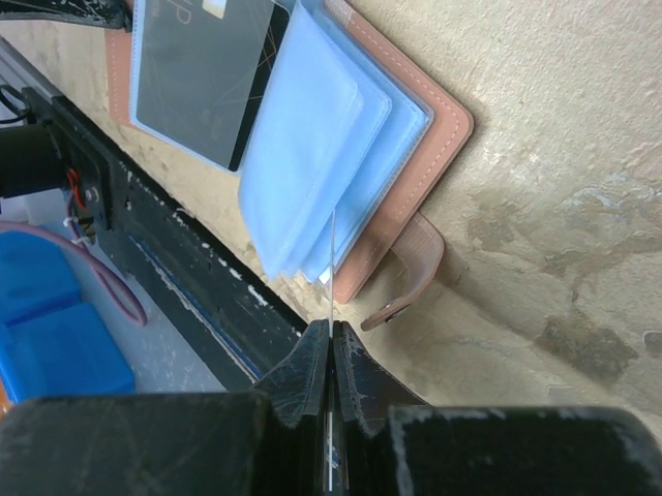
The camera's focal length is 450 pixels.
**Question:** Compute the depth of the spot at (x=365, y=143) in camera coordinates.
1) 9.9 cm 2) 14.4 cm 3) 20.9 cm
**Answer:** 2

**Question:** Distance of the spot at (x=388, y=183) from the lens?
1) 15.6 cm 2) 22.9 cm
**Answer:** 1

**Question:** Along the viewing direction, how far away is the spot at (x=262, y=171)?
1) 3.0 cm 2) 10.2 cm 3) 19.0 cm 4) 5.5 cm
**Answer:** 3

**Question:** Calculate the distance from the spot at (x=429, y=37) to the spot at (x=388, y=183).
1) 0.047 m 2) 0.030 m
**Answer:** 1

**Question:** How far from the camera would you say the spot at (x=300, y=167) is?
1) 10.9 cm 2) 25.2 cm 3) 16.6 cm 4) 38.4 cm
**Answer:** 3

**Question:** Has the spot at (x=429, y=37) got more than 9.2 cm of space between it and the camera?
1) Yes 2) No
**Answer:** 1

